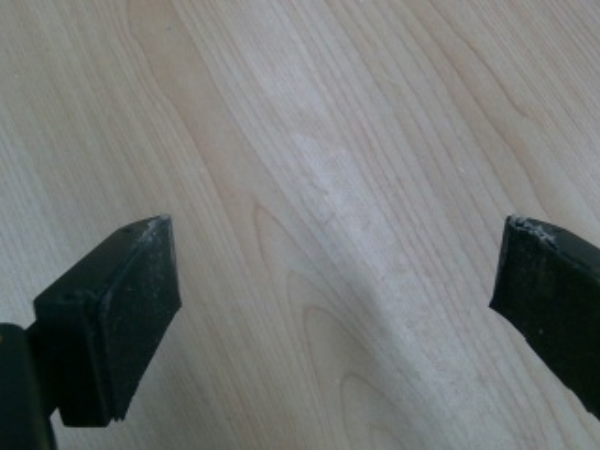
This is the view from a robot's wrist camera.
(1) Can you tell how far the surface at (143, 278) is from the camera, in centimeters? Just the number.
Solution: 8.2
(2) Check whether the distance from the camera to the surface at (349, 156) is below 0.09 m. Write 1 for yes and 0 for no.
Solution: 0
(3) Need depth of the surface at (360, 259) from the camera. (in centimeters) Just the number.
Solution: 16.7
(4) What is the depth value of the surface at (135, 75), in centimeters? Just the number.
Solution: 18.5
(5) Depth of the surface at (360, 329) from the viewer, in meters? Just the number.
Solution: 0.161
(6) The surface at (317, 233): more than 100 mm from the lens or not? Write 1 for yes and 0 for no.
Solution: 1
